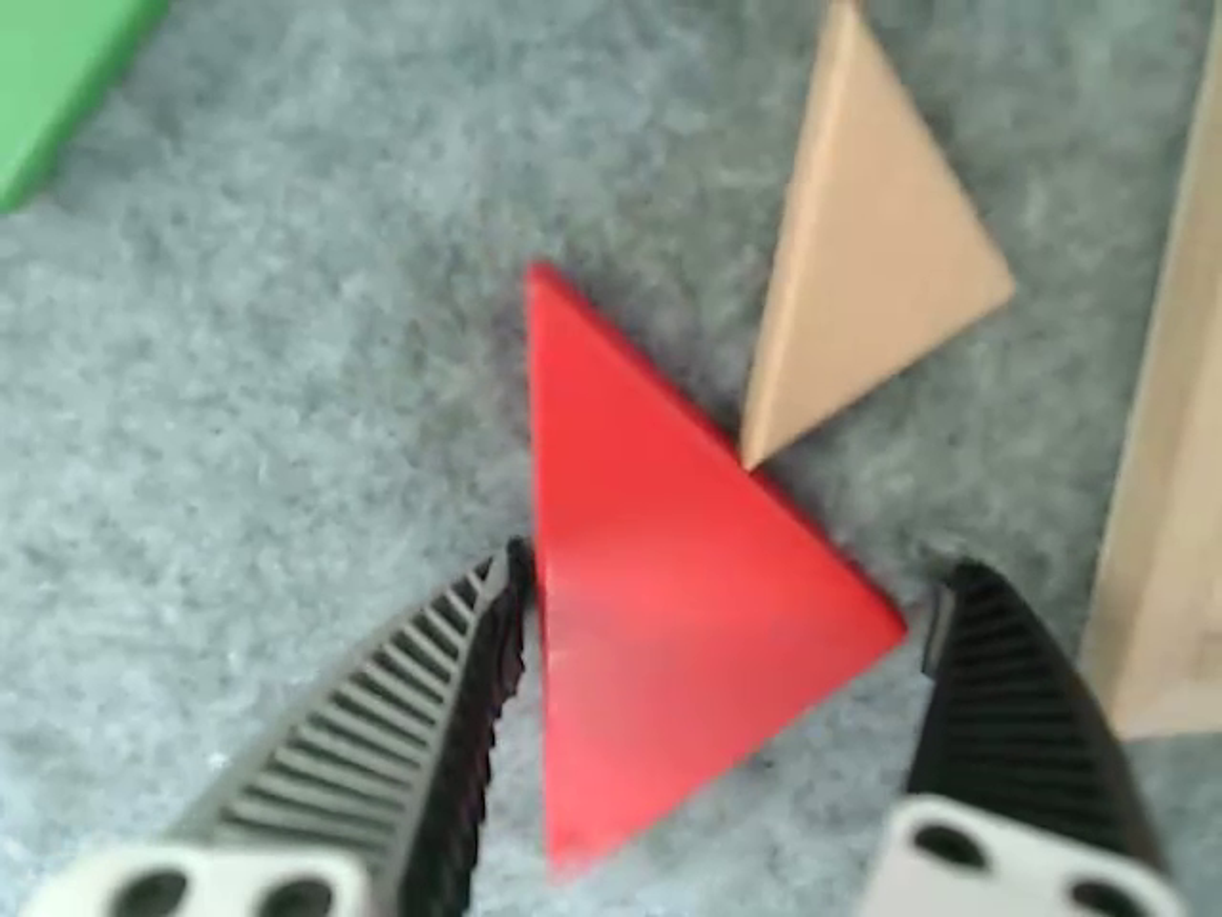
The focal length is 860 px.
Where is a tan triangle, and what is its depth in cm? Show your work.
Pixel: (869, 249)
Edge pixels: (779, 229), (1011, 275)
Apparent size = √((1011 − 779)² + (275 − 229)²) = 237 px
True size ≈ 2.4 cm
Distance = focal length × true size / apparent size = 860 × 2.4 / 237 = 8.7 cm
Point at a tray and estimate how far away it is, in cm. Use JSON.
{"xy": [1169, 440], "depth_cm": 10.2}
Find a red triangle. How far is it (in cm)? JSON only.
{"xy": [669, 610], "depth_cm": 11.2}
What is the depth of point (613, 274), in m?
0.097
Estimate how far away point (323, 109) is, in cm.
8.7
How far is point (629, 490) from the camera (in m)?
0.104
